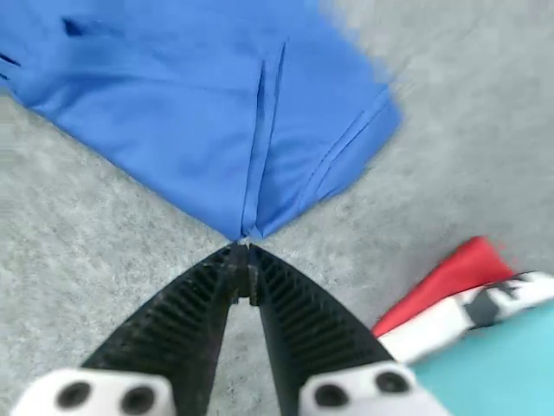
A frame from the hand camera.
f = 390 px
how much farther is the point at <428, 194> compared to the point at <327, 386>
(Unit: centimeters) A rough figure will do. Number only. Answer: 17
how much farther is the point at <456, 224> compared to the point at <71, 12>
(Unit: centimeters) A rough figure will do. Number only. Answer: 7
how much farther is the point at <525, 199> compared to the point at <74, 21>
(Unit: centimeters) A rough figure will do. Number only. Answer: 7
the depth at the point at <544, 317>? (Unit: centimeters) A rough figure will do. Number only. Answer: 22
